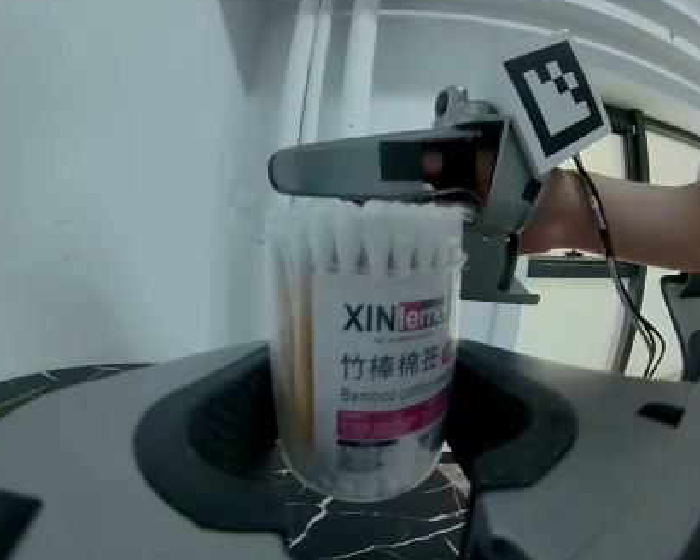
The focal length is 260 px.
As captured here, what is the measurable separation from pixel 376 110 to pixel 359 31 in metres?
0.301

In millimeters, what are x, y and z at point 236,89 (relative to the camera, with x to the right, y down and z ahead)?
(-465, -725, 790)

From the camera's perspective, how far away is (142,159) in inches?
20.64

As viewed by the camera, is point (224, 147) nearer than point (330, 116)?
No

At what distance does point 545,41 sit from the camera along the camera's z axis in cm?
7.2

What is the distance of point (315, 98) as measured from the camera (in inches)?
25.42

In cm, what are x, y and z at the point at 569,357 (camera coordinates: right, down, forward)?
(125.1, 51.9, 124.6)

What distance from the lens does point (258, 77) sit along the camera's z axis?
854 millimetres

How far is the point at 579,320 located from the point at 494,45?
4.918ft

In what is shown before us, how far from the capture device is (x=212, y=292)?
93.5 centimetres

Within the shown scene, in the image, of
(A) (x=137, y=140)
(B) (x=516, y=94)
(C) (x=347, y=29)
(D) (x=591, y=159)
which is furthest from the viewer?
(D) (x=591, y=159)

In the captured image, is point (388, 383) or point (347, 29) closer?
point (388, 383)

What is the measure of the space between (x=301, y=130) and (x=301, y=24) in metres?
0.405

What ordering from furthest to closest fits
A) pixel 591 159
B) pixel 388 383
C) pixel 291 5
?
pixel 591 159 → pixel 291 5 → pixel 388 383

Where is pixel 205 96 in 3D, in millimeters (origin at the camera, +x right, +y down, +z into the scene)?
(-500, -587, 658)

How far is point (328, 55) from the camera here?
641mm

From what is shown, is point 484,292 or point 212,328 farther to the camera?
point 212,328

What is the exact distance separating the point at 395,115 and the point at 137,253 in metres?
0.965

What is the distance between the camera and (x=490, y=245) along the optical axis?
143 mm

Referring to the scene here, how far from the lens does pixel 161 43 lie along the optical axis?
1.384 ft

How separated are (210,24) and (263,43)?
35.0 cm

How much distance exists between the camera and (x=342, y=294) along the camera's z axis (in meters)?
0.061

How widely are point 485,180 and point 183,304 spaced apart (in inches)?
36.47
